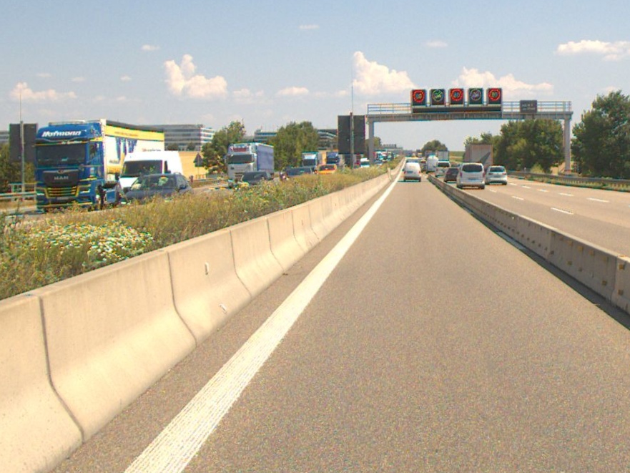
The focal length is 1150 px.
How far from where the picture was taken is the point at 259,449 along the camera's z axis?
651 centimetres

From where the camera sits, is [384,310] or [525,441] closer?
[525,441]

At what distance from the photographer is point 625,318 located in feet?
39.3

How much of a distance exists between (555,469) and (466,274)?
11.1m

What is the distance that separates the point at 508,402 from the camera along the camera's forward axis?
25.0 feet

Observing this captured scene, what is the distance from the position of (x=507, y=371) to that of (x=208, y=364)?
2339 millimetres

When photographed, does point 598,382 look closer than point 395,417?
No

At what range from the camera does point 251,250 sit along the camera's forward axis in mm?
14817

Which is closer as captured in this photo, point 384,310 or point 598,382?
point 598,382

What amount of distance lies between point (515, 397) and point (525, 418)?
76 centimetres

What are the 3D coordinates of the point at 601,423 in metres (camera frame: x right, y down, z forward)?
(1.74, 1.09, 6.98)

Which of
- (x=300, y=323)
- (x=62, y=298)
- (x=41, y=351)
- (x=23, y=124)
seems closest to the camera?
(x=41, y=351)

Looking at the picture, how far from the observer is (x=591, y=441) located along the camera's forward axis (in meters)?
6.57

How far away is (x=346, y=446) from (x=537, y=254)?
1472 cm

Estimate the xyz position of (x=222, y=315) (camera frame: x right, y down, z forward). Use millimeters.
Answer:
(-888, 731, 11398)

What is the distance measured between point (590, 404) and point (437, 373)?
4.70ft

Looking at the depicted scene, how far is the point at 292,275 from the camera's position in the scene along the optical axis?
16826mm

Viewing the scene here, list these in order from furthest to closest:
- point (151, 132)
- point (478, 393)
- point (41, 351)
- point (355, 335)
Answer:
point (151, 132)
point (355, 335)
point (478, 393)
point (41, 351)

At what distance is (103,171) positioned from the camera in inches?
2132

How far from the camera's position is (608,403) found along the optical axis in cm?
767

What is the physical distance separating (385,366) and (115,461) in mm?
3280

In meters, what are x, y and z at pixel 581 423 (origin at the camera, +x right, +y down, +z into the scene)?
(1.64, 1.10, 7.05)

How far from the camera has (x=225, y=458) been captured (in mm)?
6240
